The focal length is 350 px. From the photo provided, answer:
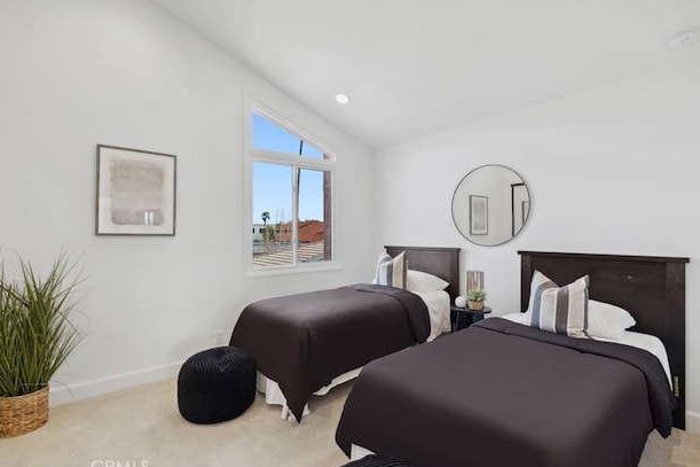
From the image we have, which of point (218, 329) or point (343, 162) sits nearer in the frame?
point (218, 329)

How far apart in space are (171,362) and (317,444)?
179 cm

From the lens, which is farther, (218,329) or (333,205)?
(333,205)

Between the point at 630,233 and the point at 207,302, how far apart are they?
3.68 meters

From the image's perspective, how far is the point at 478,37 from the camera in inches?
101

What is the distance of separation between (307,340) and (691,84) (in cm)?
317

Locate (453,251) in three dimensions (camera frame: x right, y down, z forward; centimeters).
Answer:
(114, 20, 387)

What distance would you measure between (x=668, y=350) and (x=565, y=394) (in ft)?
5.12

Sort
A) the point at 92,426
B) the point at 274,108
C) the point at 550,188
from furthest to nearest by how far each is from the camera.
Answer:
the point at 274,108
the point at 550,188
the point at 92,426

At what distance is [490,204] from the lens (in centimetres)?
354

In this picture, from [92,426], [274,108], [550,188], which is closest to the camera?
[92,426]

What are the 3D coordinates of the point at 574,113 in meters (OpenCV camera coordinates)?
(1.88, -1.01, 2.93)

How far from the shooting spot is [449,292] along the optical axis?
3887 millimetres

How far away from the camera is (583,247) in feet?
9.44

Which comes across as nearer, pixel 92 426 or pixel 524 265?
pixel 92 426

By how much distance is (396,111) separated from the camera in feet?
12.4

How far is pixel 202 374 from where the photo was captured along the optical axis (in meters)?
2.32

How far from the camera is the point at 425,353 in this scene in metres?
1.99

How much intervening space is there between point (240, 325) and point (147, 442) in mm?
1029

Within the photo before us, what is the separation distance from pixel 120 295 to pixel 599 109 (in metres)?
4.24

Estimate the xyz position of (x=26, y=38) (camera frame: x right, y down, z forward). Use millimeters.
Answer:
(-2409, -1453, 2538)

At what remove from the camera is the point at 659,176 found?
8.28ft

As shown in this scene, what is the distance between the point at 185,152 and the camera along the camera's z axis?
130 inches
